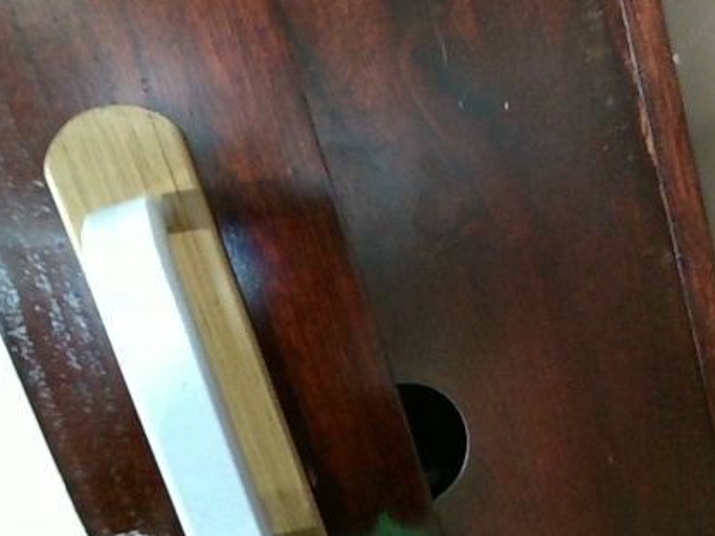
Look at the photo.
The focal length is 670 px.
How far apart, point to point, are pixel (54,400) and the white bar handle near (211,492), in millimeters? Say it as you would aloud.
Answer:
Forty-eight millimetres
Do you think pixel (376,2) or the white bar handle near (211,492) is closer to the camera?
Answer:
The white bar handle near (211,492)
How much is the distance from pixel (121,467) to pixel (107,531), in millimeters? Say it as you would aloud.
Answer:
Seventeen millimetres
Judging from the image, how far is pixel (538,367) from pixel (605,88), in millimeters? Say it as you would aloud.
Answer:
Eighty-five millimetres
So how far away from us is pixel (121,467) in this picture, in millimeters? Say it as you would aloud.
Answer:
One hundred forty-two millimetres
What's the camera depth reading for pixel (107,531), in millimeters? Say it as you would aloud.
Answer:
One hundred forty-five millimetres
